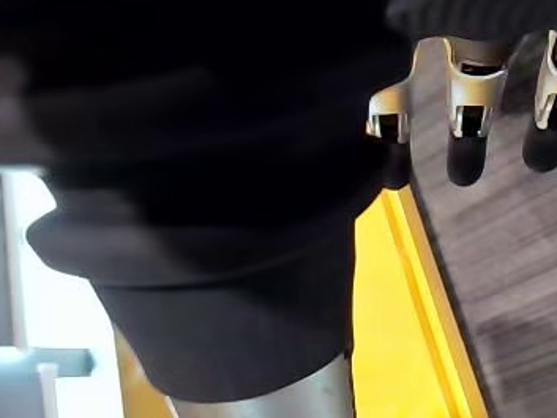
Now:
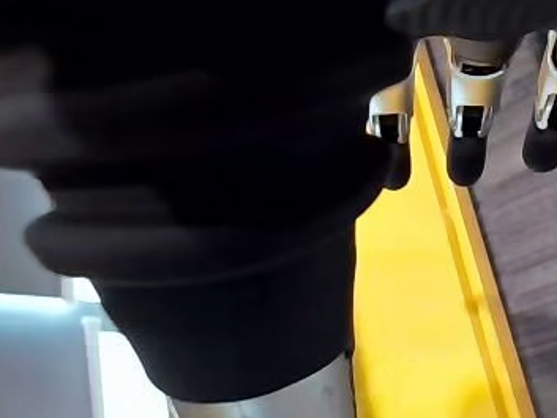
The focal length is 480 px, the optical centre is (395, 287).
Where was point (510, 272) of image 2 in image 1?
[470, 301]
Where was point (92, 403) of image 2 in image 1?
out of view
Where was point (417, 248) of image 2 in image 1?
[375, 287]
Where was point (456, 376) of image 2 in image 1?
[418, 413]
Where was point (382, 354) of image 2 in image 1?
hidden
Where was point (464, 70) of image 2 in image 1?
on the gripper
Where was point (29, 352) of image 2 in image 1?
out of view
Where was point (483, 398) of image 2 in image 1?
out of view
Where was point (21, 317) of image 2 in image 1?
out of view
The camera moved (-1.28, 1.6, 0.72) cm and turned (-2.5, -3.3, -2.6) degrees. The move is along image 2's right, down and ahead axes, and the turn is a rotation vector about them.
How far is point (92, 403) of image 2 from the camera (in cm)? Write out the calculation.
Match in image 1: out of view, so can't triangulate
Estimated depth ≈ 85.6 cm
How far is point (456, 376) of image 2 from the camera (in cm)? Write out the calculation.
Match in image 1: (418, 413)
Lens distortion: small
Corrected for the turn = (418, 413) rotated by (2.5, 3.3, 2.6) degrees = (440, 393)
Shift in y = 393 - 376 = 17 px
Pixels from centre = 393 - 287 = 106 px
Depth = (focal length · move down - pixels from centre · move ahead) / shift = (480 · 1.6 - 106 · 0.72) / 17 = (768 - 76.32) / 17 = 691.68 / 17 = 40.7 cm
